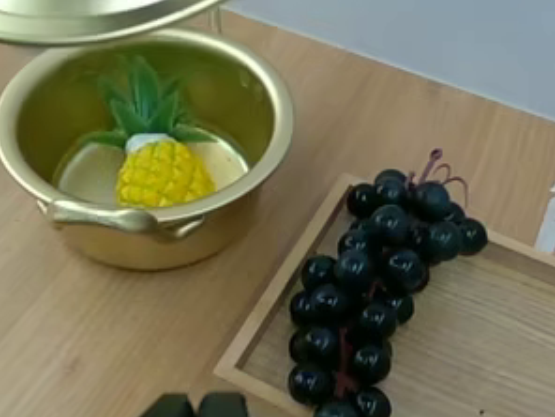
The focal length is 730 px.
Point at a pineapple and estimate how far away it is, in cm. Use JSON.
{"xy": [162, 173], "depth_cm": 40.7}
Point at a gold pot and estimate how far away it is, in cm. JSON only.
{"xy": [237, 98], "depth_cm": 46.0}
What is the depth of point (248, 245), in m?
0.447
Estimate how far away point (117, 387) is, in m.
0.380
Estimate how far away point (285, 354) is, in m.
0.387
